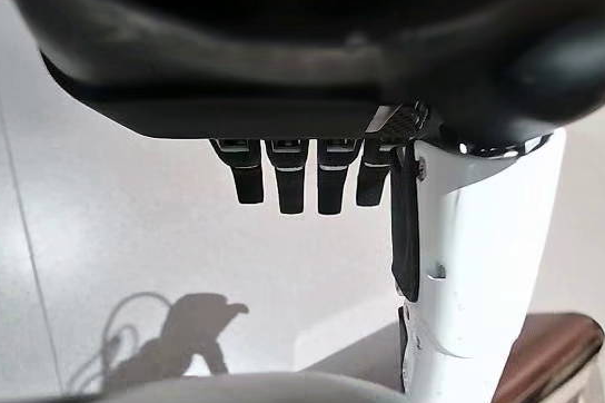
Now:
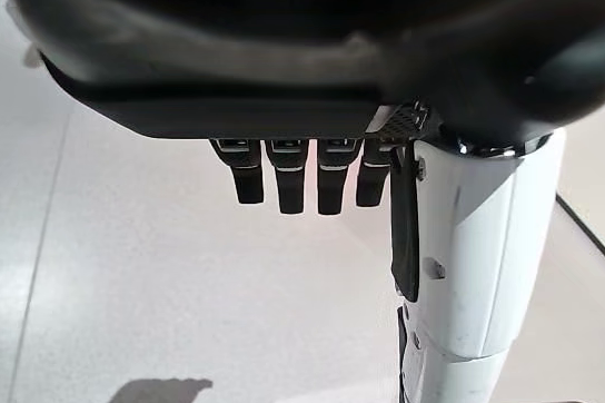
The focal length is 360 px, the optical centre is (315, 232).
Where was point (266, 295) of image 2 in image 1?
[268, 237]
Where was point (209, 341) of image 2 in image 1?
[226, 296]
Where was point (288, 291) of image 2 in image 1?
[289, 227]
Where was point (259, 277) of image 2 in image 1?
[257, 221]
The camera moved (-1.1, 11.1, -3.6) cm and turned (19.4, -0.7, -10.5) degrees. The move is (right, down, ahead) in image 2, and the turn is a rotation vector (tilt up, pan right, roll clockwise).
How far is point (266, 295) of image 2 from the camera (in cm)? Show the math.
In image 1: (268, 237)
Lens distortion: small
With the camera's turn undone = (268, 237) rotated by (-19.4, 0.7, 10.5) degrees = (258, 354)
Shift in y = 354 - 295 = 59 px
Pixels from centre = 354 - 232 = 122 px
Depth = (focal length * move down - pixels from centre * move ahead) / shift = (360 * 11.1 - 122 * (-3.6)) / 59 = (3996 - (-439.2)) / 59 = 4435.2 / 59 = 75.2 cm
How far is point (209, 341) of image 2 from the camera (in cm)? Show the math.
In image 1: (226, 296)
Lens distortion: small
With the camera's turn undone = (226, 296) rotated by (-19.4, 0.7, 10.5) degrees = (197, 414)
Shift in y = 414 - 341 = 73 px
Pixels from centre = 414 - 232 = 182 px
Depth = (focal length * move down - pixels from centre * move ahead) / shift = (360 * 11.1 - 182 * (-3.6)) / 73 = (3996 - (-655.2)) / 73 = 4651.2 / 73 = 63.7 cm
